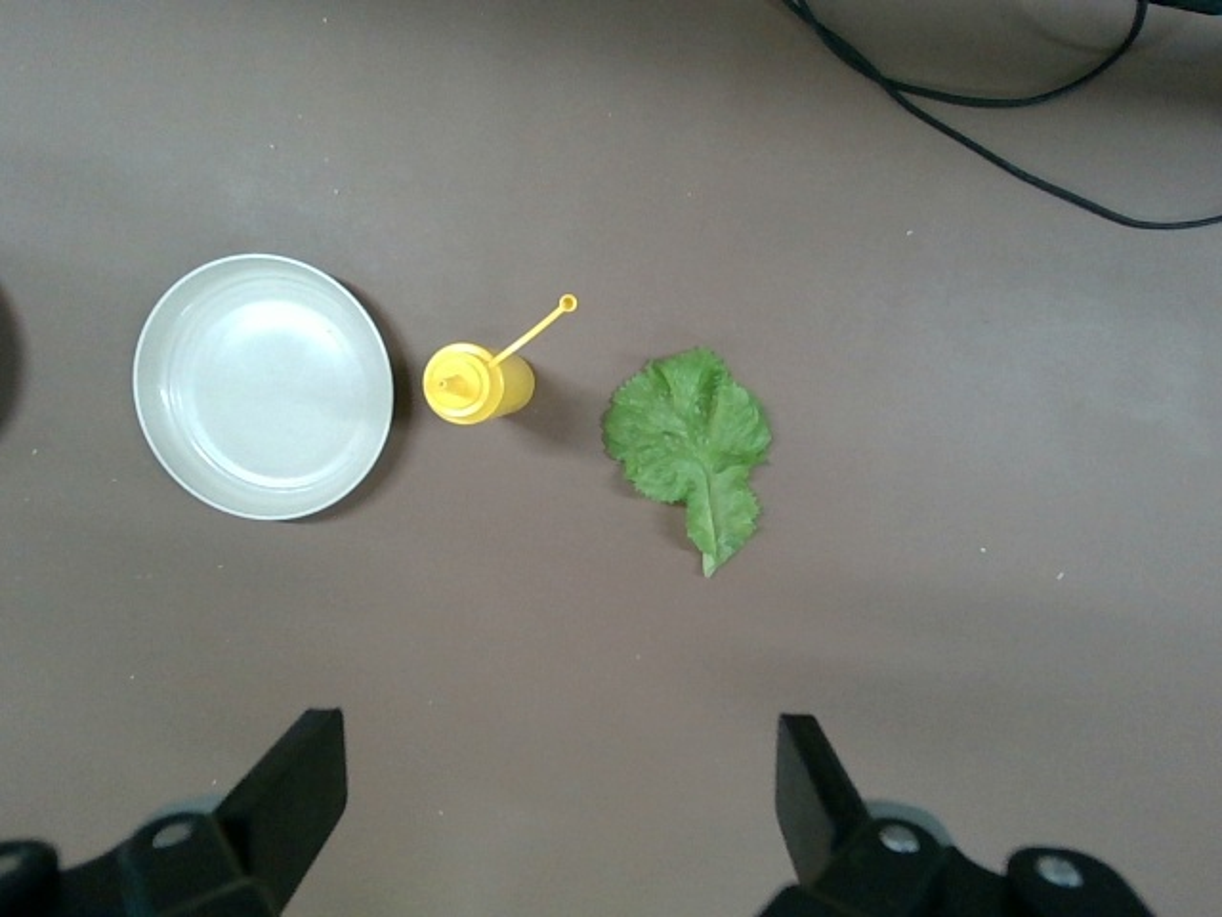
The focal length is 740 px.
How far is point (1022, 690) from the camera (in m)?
0.581
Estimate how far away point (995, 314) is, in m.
0.552
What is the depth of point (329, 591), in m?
0.592
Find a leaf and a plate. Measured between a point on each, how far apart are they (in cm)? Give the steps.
Leaf: at (684, 430), depth ≈ 55.0 cm
Plate: at (260, 377), depth ≈ 56.9 cm
Difference across the image ≈ 32.8 cm
Depth difference = 56.9 - 55.0 = 1.9 cm
Distance = √(difference across the image² + depth difference²) = √(32.8² + 1.9²) = 32.9 cm
